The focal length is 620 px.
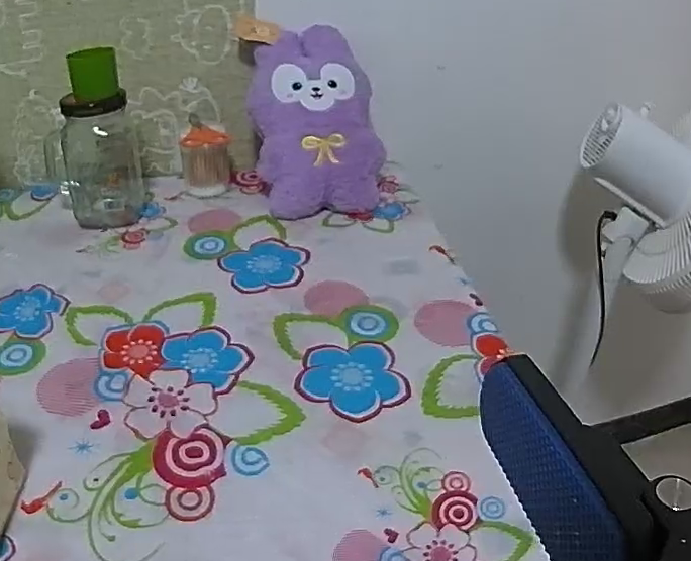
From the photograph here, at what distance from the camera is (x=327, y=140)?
2.077ft

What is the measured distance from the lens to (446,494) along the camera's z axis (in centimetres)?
35.7

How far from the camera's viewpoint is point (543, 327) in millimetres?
1015

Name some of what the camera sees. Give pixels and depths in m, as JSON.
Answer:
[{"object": "purple plush rabbit", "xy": [318, 125], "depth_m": 0.633}, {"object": "white floor fan", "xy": [690, 201], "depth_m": 0.687}]

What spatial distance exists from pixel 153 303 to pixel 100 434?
0.515ft

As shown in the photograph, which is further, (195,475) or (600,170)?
(600,170)

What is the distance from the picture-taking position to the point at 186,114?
72.2 cm

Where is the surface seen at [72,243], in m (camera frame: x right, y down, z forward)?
(-0.280, -0.034, 0.599)

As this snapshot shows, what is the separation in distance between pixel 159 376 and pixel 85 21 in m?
0.45

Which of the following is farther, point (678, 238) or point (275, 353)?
point (678, 238)

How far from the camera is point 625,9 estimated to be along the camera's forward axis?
2.477 ft

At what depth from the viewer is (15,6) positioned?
605mm

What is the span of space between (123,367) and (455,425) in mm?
242

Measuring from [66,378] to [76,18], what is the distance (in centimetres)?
44.7

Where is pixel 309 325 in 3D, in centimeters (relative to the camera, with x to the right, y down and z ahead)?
(-2.8, 3.6, 49.6)

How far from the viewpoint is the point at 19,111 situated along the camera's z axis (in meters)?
0.67

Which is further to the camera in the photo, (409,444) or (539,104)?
(539,104)

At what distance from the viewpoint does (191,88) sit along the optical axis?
706 millimetres
